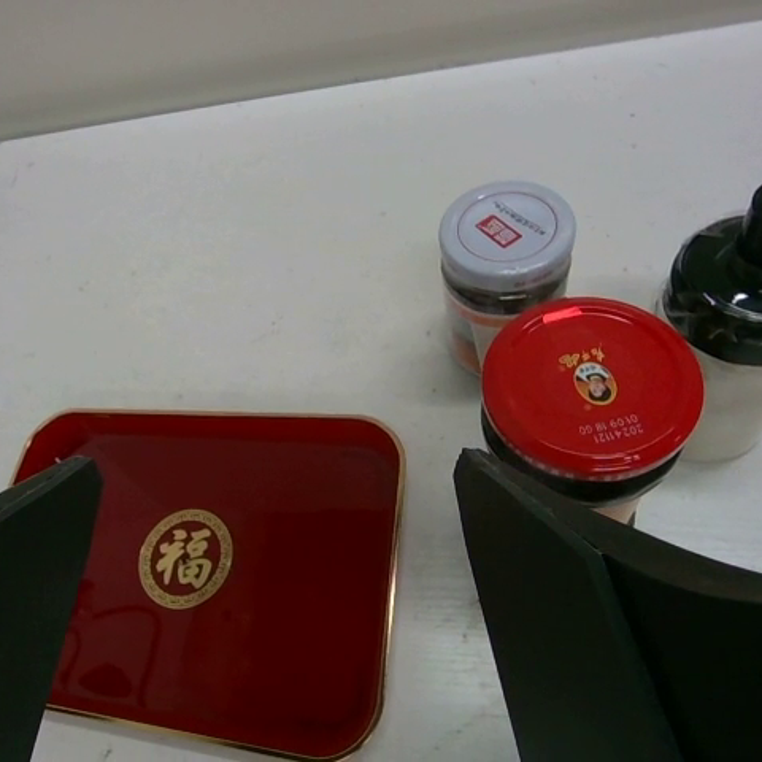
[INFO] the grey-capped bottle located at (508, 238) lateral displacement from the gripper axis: Right: 0.103 m.
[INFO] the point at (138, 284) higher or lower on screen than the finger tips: Higher.
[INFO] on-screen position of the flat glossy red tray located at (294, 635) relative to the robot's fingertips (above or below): Below.
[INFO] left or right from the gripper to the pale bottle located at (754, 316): Right.
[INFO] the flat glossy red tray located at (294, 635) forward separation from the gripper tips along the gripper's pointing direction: 0.023 m.
